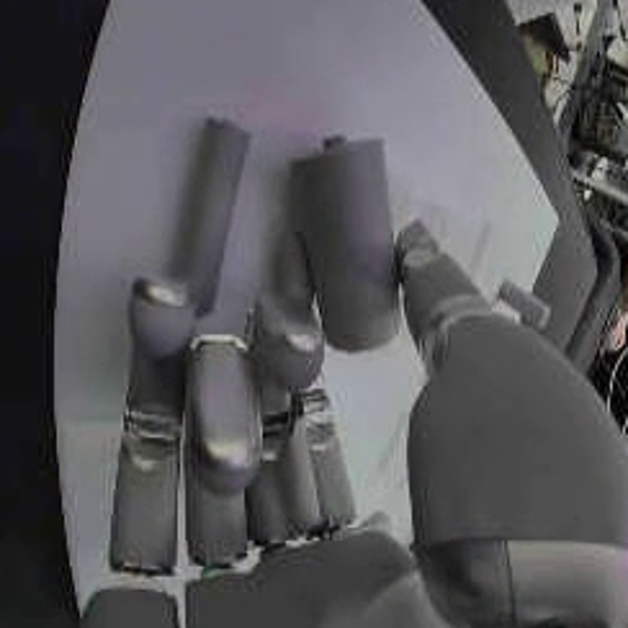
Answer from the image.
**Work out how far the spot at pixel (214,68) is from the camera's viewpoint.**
I'd estimate 97 mm.

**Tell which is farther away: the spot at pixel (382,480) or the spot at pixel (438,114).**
The spot at pixel (382,480) is more distant.

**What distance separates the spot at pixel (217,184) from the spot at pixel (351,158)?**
That's roughly 43 mm.

